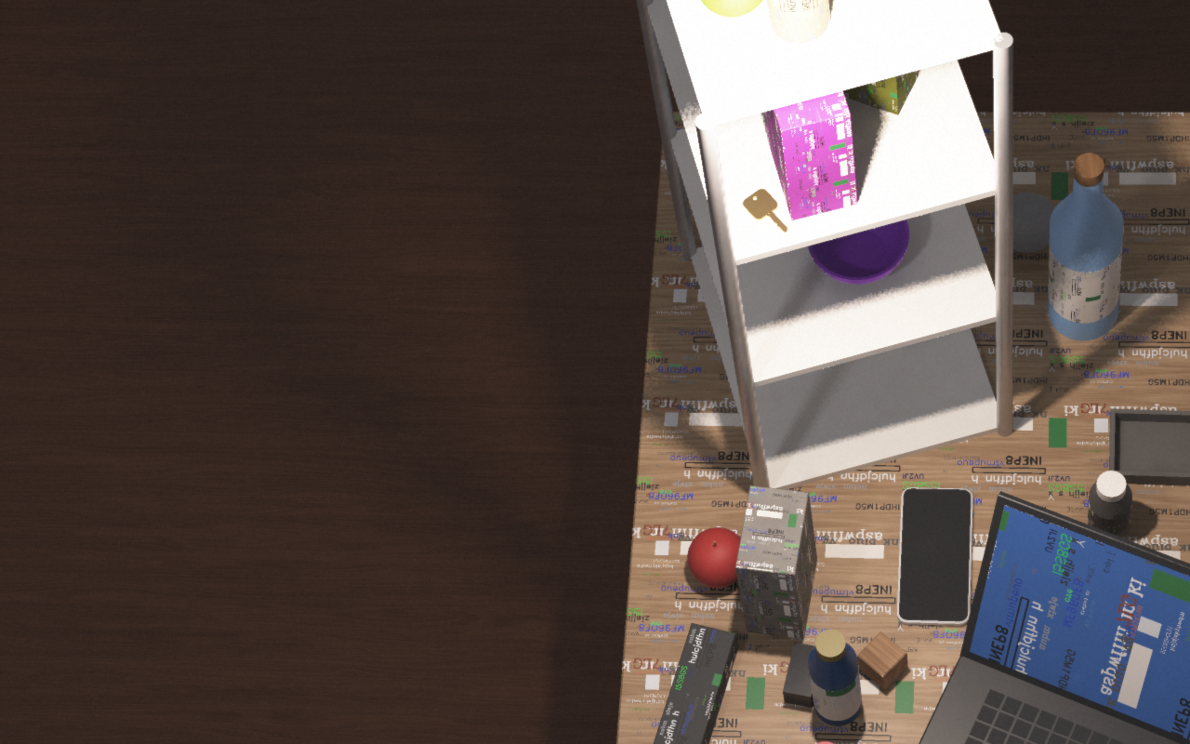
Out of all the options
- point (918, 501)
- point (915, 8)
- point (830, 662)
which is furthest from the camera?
point (918, 501)

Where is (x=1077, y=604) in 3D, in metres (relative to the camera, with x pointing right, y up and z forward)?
(0.483, -0.234, 3.198)

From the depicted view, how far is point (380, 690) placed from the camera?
430.5cm

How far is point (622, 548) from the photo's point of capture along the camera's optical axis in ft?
14.31

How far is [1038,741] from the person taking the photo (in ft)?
10.65

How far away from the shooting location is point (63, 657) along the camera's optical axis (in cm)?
438.3

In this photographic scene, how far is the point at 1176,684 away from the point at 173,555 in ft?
5.61

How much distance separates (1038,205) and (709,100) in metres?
0.80

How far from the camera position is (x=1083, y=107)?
15.126 feet

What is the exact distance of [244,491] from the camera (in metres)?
4.47

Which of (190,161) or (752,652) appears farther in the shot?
(190,161)

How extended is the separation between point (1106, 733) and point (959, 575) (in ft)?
0.76

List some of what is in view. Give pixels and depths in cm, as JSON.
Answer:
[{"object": "bottle", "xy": [1085, 256], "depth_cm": 330.9}]

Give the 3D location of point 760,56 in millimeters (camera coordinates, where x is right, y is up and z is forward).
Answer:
(146, 277, 2798)

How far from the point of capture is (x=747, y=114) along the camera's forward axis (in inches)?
109.45

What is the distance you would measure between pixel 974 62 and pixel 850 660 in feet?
5.52

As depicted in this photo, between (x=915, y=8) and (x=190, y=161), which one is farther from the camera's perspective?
(x=190, y=161)

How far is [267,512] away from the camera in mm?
4452
